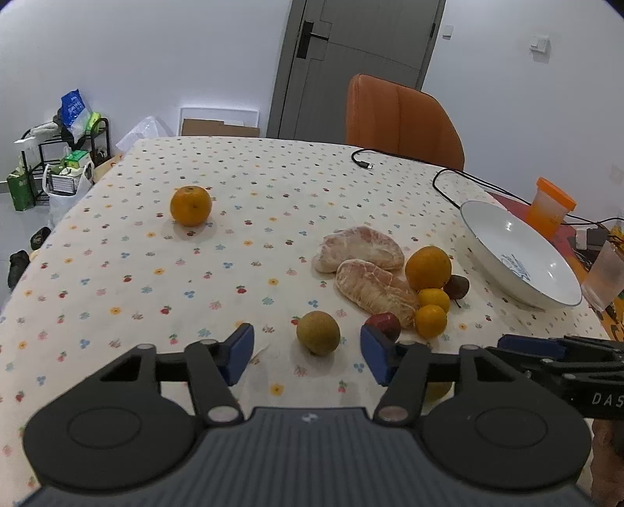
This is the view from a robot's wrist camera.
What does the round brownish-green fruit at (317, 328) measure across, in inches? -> 1.1 inches
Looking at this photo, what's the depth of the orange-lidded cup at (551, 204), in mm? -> 416 millimetres
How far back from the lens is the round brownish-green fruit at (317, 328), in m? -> 0.170 metres
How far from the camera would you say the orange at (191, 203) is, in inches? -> 9.2 inches
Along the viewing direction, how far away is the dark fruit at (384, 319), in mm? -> 183 millimetres
